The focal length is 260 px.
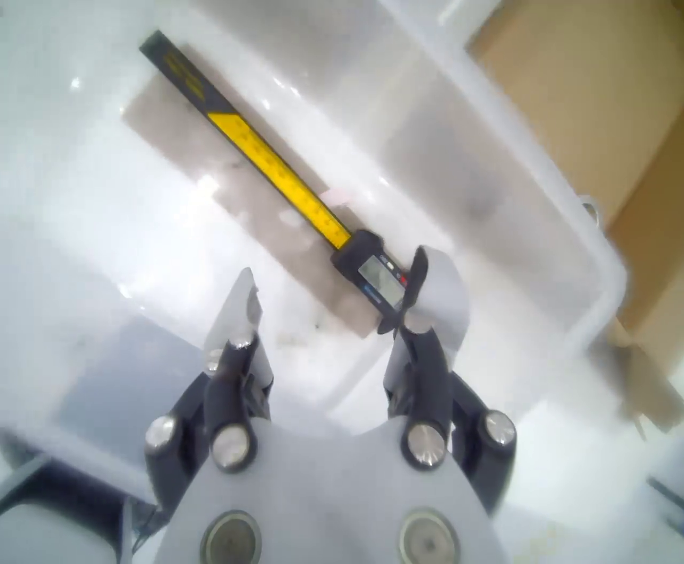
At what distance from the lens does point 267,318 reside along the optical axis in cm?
18.5

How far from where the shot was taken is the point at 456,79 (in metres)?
0.08

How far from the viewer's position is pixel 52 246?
0.16 metres

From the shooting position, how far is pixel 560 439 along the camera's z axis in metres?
0.27

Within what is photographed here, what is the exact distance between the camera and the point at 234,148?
157 millimetres

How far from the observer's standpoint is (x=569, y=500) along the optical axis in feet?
1.01

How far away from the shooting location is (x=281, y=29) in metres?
0.14

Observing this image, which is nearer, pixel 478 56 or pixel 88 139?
pixel 88 139

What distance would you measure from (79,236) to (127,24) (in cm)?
13.1

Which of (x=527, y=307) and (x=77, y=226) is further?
(x=527, y=307)

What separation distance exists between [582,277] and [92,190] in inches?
10.76

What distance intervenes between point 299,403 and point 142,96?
233 millimetres

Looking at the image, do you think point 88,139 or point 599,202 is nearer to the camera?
point 88,139

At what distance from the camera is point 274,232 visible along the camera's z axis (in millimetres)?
172

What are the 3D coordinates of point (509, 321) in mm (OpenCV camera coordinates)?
(156, 44, 220)

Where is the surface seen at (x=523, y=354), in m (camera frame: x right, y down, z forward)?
(0.179, 0.078, 0.232)

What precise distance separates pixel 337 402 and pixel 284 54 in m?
0.25
